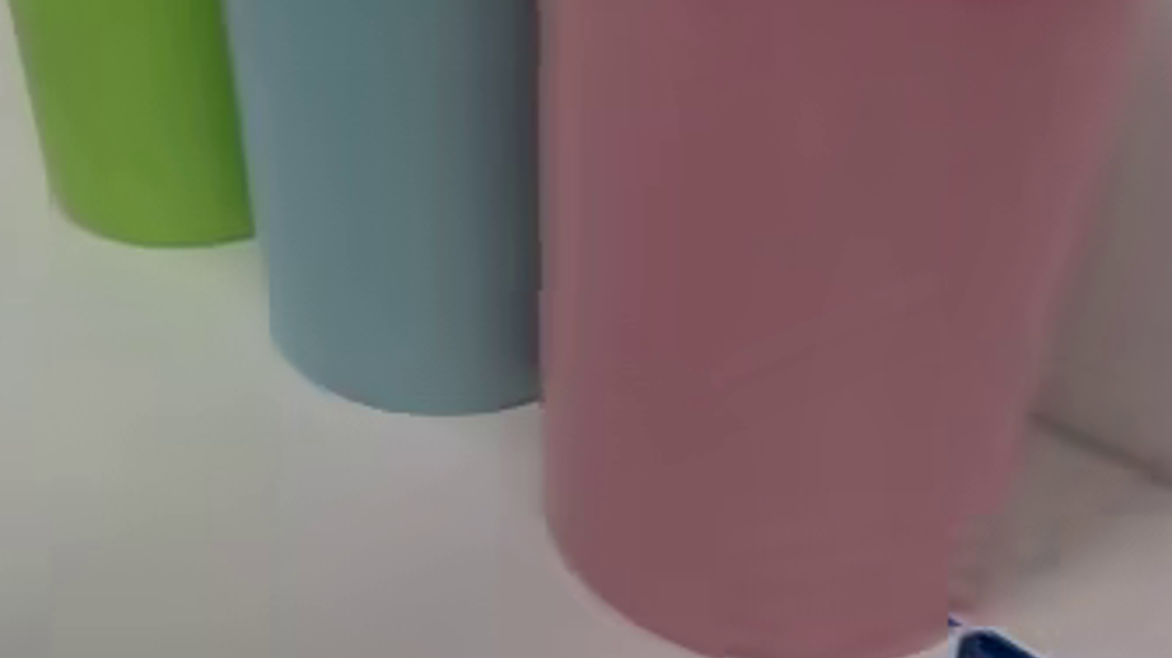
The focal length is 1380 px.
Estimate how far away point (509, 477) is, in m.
0.48
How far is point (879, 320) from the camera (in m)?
0.34
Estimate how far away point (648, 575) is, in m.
0.41
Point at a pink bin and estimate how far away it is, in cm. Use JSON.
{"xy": [820, 145], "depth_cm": 31.5}
